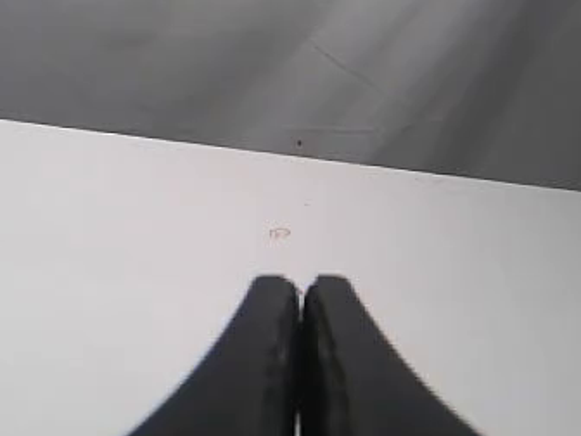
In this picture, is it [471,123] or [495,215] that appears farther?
[471,123]

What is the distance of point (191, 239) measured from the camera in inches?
22.51

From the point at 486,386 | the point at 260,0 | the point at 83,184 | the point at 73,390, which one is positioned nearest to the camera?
the point at 73,390

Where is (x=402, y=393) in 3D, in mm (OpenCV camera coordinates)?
(11, 17, 86)

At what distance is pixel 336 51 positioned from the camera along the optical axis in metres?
0.96

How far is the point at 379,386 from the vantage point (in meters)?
0.09

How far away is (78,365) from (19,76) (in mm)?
596

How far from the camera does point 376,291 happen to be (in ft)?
1.80

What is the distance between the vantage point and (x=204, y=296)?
0.52m

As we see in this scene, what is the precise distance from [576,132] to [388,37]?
0.26 meters

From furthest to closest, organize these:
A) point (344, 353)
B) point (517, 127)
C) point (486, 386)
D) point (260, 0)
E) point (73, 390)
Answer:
point (517, 127) → point (260, 0) → point (486, 386) → point (73, 390) → point (344, 353)

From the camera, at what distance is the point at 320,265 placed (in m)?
0.56

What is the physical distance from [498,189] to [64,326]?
1.270ft

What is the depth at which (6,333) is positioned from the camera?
0.46 m

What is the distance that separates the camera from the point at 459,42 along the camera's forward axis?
966 mm

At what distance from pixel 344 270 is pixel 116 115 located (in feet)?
1.68

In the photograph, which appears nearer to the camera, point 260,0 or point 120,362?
point 120,362

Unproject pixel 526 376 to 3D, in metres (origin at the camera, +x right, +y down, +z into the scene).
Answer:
(0.134, 0.089, 0.497)

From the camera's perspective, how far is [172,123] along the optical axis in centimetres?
99.9

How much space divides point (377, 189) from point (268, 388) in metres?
0.60

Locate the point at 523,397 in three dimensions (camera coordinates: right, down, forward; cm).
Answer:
(12.7, 9.7, 47.9)

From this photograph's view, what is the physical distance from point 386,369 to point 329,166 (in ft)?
2.01

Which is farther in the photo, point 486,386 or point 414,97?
point 414,97
